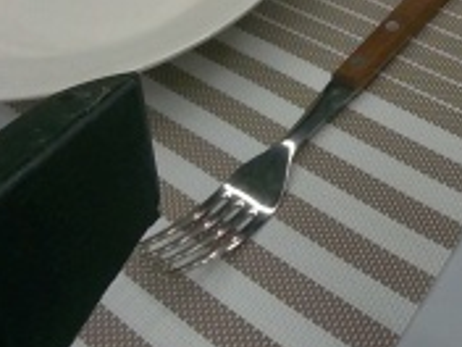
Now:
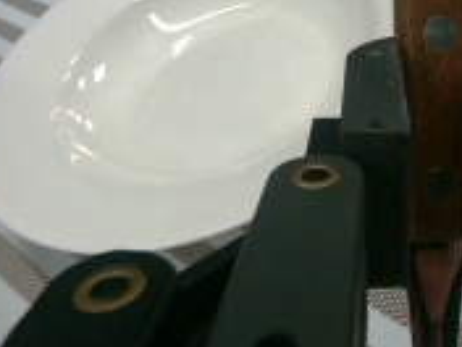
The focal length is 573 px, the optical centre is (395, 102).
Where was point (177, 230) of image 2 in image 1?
[32, 87]
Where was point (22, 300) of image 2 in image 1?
out of view
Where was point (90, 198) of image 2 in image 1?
out of view
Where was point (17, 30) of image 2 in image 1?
out of view
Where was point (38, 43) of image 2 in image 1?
out of view
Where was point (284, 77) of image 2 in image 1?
out of view
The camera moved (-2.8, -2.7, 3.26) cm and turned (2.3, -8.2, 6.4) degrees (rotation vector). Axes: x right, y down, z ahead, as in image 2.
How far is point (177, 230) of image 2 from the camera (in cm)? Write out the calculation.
In image 1: (32, 87)
Lens distortion: small
Corrected for the turn = (32, 87) rotated by (-2.3, 8.2, -6.4) degrees = (139, 143)
Shift in y = 143 − 230 = -87 px
Pixels from centre = 143 − 102 = 41 px
Depth = (focal length × move down − pixels from centre × move ahead) / shift = (573 × (-2.7) − 41 × 3.26) / (-87) = (-1547.1 − 133.66) / (-87) = -1680.76 / (-87) = 19.3 cm
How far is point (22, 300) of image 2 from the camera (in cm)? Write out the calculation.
In image 1: out of view, so can't triangulate
Depth by eye ≈ 22.4 cm
